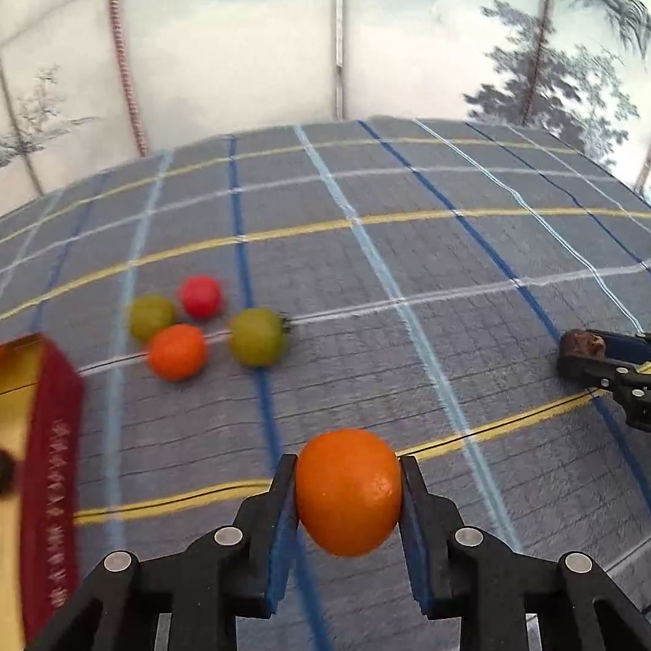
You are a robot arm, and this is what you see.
Horizontal move in the image needed to bring the red fruit seen at (201, 298) to the orange seen at (349, 476): right.
In terms of distance from the viewer, the orange seen at (349, 476) is, compared with the red fruit seen at (201, 298), closer.
For the red fruit seen at (201, 298) versus the orange seen at (349, 476) in the camera frame, the vertical direction is up.
